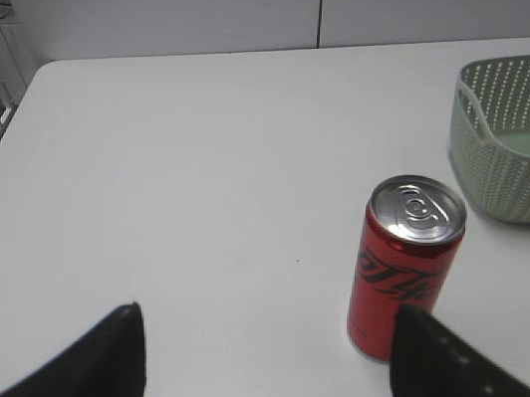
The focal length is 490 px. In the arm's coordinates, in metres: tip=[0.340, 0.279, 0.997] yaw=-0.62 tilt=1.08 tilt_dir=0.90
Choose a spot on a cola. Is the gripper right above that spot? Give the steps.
Cola: pixel (404, 269)
Where the gripper would land: below the image
Error right in the image ≈ 0.090 m
Error up in the image ≈ 0.104 m
Image right, in the arm's axes = (cos(yaw), sin(yaw)) = (cos(-0.62), sin(-0.62)) = (0.814, -0.581)
Image up, in the arm's axes = (-sin(yaw), cos(yaw)) = (0.581, 0.814)
Move = error right · image right + error up · image up = 0.090 · (0.814, -0.581) + 0.104 · (0.581, 0.814) = (0.134, 0.032) m
Target = tip + move = (0.340, 0.279) + (0.134, 0.032) = (0.474, 0.311) m
Distance to move = √(0.134² + 0.032²) = 0.138 m
Lined up (within 0.02 m)? 0.138 ≥ 0.02, so no
